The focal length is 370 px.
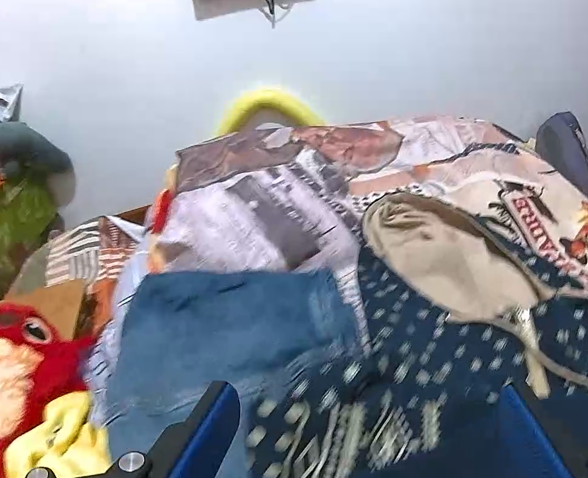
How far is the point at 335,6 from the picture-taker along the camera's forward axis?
110.4 centimetres

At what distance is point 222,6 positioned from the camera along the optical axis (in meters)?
1.092

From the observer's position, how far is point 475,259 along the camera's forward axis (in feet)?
1.166

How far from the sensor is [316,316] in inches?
11.89

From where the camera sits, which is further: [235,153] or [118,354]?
[235,153]

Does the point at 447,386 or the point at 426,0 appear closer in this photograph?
the point at 447,386

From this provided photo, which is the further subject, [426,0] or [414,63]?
[414,63]

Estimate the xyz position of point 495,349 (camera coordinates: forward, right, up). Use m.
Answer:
(0.288, 0.180, -0.098)

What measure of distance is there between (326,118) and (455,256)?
1.087 metres

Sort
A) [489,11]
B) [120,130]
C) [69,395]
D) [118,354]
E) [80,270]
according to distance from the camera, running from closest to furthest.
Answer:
[118,354] → [69,395] → [80,270] → [489,11] → [120,130]

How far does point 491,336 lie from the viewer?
0.976ft

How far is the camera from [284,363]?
29.0 cm

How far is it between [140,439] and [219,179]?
0.400 m

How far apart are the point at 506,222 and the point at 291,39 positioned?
1037 mm

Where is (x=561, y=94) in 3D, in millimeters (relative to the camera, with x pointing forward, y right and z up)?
(1233, 1120, 692)

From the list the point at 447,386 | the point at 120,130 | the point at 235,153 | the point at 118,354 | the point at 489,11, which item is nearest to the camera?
the point at 447,386

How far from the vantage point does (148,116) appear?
1.307 metres

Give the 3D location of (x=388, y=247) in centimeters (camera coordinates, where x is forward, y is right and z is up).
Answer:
(46.2, 12.0, -1.0)

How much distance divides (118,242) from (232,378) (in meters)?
0.681

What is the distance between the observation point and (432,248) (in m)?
0.419

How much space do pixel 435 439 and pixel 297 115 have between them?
4.119 ft

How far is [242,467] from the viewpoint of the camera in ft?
0.692

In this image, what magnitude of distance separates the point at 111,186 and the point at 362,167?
4.046 feet
